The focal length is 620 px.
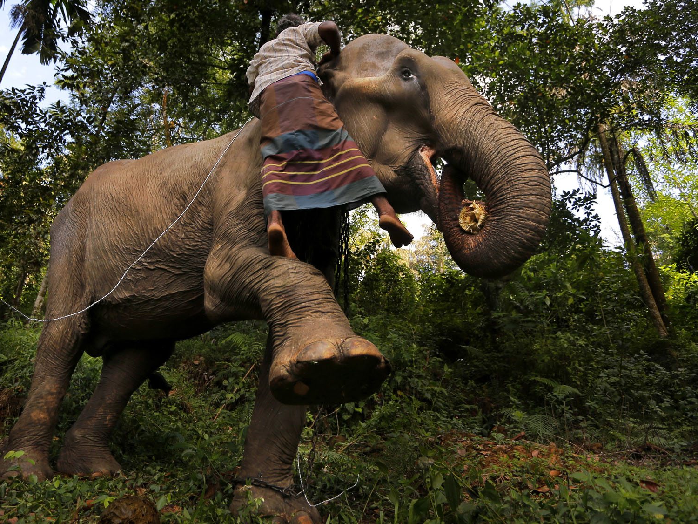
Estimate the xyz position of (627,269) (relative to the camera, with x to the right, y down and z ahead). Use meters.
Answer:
(3.64, 0.10, 7.95)

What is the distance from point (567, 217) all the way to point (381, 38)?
5226 millimetres

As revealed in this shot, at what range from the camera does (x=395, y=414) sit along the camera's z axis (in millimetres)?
5117

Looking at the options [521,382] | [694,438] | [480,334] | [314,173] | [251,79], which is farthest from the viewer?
[480,334]

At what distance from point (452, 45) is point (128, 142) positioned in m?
4.65

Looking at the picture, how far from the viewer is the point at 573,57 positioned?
8188 millimetres

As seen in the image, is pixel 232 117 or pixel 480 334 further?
pixel 232 117

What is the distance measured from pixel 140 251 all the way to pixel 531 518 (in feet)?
8.66

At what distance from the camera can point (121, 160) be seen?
4427 millimetres

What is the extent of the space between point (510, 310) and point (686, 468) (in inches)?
179

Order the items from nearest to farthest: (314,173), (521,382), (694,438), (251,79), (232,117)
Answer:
(314,173) < (251,79) < (694,438) < (521,382) < (232,117)

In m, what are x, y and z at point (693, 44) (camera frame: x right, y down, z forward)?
(4.75, -2.99, 8.40)

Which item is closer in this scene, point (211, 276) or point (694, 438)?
point (211, 276)

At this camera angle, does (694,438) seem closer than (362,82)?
No

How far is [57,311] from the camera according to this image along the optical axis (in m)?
3.99

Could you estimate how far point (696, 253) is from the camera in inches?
367

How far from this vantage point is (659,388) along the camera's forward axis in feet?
19.8

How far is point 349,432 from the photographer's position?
5.42m

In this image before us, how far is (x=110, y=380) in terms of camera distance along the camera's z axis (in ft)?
13.9

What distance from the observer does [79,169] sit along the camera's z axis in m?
8.12

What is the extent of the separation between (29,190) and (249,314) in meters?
6.43

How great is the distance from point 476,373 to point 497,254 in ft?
15.5

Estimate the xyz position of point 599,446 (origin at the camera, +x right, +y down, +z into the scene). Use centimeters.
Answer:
(179, 132, 437)
